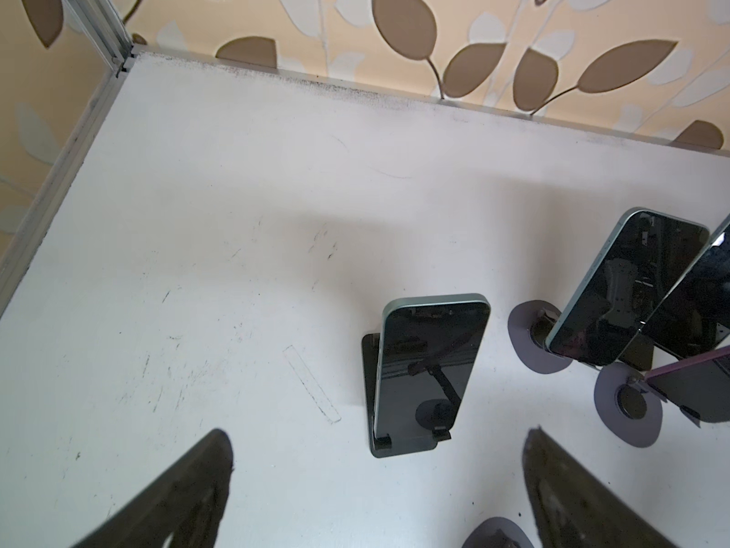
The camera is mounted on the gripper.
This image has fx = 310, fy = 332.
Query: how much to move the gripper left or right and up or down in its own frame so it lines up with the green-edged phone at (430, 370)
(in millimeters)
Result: 39mm right, 78mm down.
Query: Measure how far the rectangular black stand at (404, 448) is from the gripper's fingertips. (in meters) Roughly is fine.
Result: Approx. 0.24m.
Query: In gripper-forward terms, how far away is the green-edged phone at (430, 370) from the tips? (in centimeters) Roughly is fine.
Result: Approx. 11cm.
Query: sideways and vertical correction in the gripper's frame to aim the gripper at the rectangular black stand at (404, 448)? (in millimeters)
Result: 25mm right, 195mm down.
